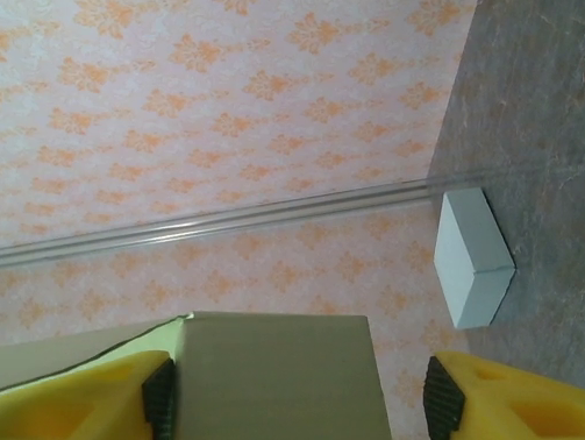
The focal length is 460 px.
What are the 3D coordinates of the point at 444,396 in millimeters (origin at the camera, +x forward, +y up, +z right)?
(82, -32, 27)

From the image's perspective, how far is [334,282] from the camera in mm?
818

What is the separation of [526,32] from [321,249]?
55.6 centimetres

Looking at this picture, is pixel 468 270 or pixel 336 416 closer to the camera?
pixel 336 416

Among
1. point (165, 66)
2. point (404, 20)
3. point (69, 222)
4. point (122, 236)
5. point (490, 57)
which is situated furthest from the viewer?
point (122, 236)

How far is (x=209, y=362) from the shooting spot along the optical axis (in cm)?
9.0

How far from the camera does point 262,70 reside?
502 mm

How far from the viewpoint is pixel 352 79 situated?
533mm

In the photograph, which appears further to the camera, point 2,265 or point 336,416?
point 2,265

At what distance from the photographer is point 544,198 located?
357mm

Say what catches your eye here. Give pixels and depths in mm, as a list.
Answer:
- wall (389, 261): 817 mm
- box (272, 401): 87 mm

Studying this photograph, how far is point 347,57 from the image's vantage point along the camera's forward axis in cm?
49.6

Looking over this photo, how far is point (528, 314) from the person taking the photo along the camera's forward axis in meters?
0.433

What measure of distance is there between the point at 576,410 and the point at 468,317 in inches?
19.66

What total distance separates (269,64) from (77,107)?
0.231 metres

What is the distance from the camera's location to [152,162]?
2.186ft

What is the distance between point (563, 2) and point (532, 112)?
0.296ft

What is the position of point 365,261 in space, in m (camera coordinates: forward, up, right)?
(0.824, -0.074, 0.133)
